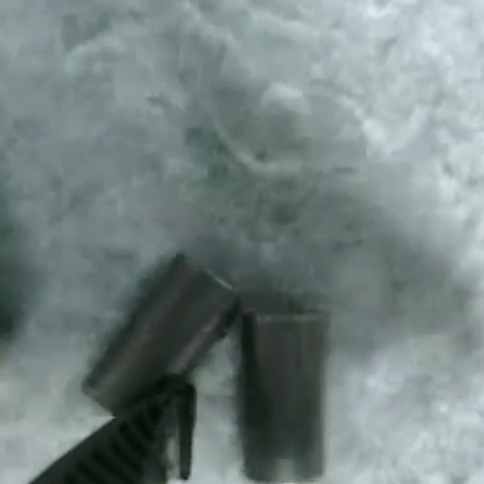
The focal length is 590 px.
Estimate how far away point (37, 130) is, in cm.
12.2
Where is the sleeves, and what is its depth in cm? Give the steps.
Location: (282, 393)
Opposite edges: (279, 482), (284, 309)
Apparent size = sqrt((284 - 279)^2 + (482 - 309)^2) = 173 px
Real size ≈ 3.5 cm
Distance = focal length * real size / apparent size = 590 * 3.5 / 173 = 11.9 cm
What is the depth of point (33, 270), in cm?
12.4
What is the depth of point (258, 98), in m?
0.125
